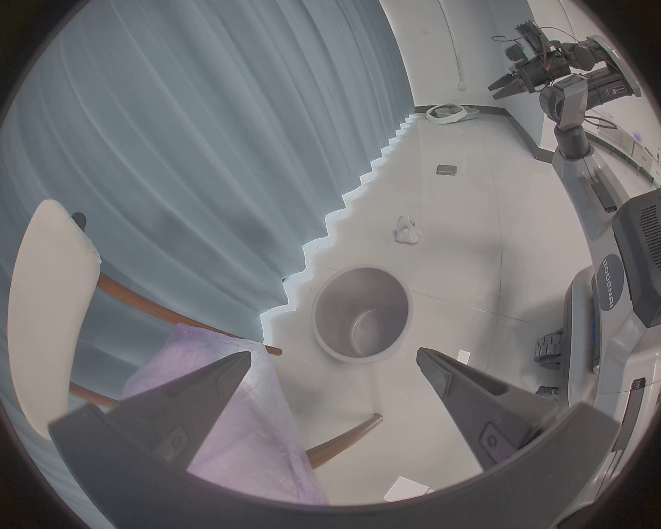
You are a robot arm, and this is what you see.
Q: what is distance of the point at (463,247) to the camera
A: About 58.9 centimetres.
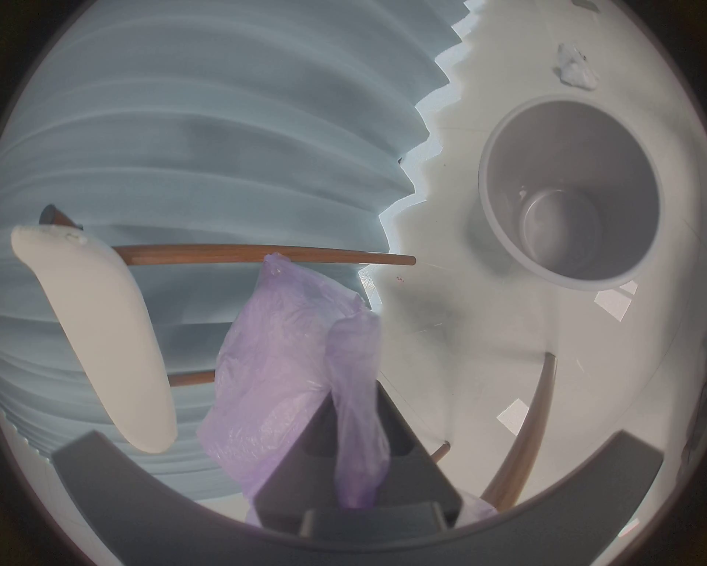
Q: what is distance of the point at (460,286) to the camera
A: About 43.7 centimetres.
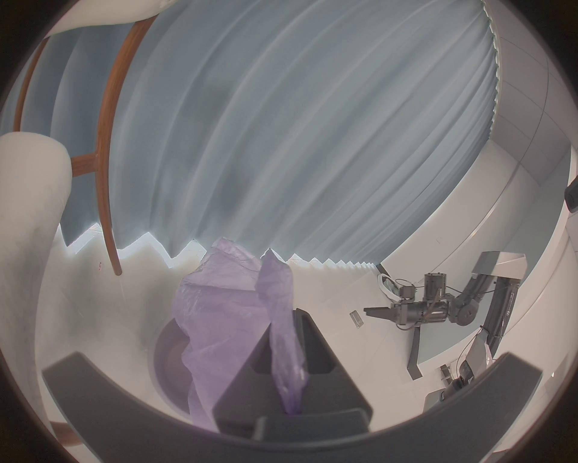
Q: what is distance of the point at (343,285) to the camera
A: About 118.3 centimetres.
